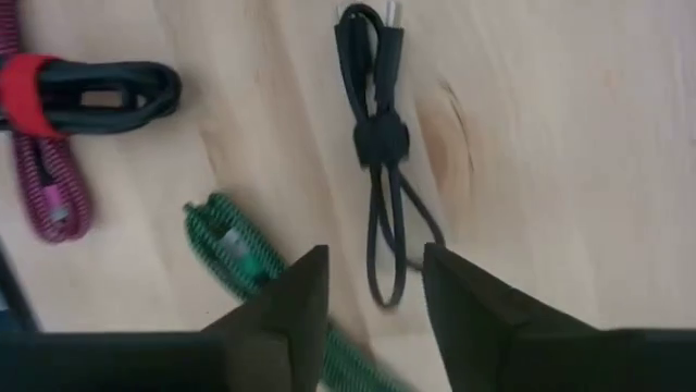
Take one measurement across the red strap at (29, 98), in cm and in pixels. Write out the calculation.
Actual size ≈ 3.1 cm
Opposite edges: (25, 54), (34, 135)
Size in the image = √((34 - 25)² + (135 - 54)²) = 81 px
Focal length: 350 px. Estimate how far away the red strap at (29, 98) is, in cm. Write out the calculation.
Distance = focal length × actual size / size in the image = 350 × 3.1 / 81 = 13.4 cm
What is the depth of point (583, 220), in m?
0.126
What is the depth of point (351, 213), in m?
0.146
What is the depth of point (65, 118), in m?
0.139
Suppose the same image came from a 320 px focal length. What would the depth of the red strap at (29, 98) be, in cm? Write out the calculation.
Distance = focal length × actual size / size in the image = 320 × 3.1 / 81 = 12.2 cm
